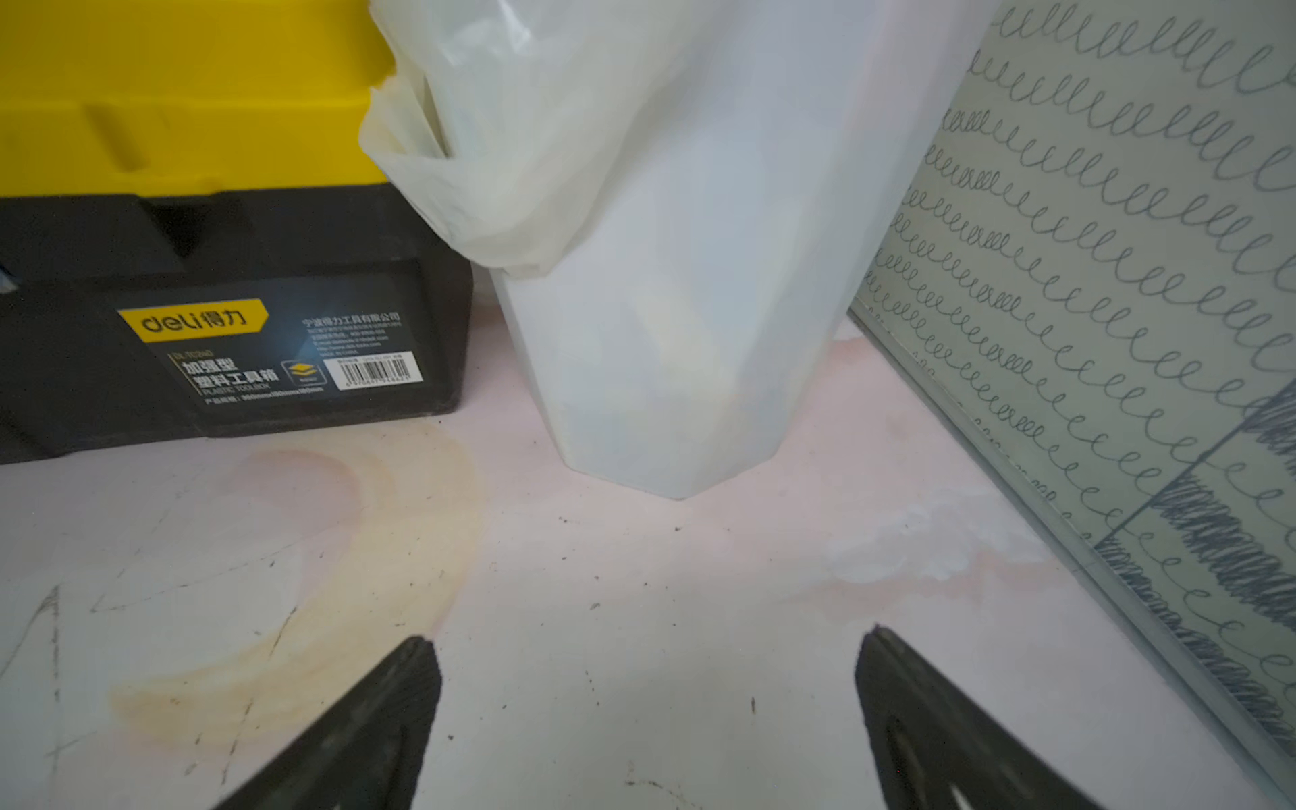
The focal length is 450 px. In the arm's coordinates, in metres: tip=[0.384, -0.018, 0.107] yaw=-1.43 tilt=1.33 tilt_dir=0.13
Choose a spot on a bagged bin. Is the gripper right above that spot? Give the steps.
Bagged bin: pixel (672, 327)
Where the gripper would land: (634, 775)
Gap right in the image ≈ 0.008 m
Gap up in the image ≈ 0.095 m
Image right, in the arm's axes = (cos(yaw), sin(yaw)) = (cos(-1.43), sin(-1.43)) = (0.140, -0.990)
Image up, in the arm's axes = (-sin(yaw), cos(yaw)) = (0.990, 0.140)
Move = gap right · image right + gap up · image up = 0.008 · (0.140, -0.990) + 0.095 · (0.990, 0.140) = (0.095, 0.005) m
New position = tip + move = (0.384, -0.018) + (0.095, 0.005) = (0.479, -0.013) m
Distance to move = √(0.095² + 0.005²) = 0.095 m
Lined up (within 0.02 m)? 0.095 ≥ 0.02, so no
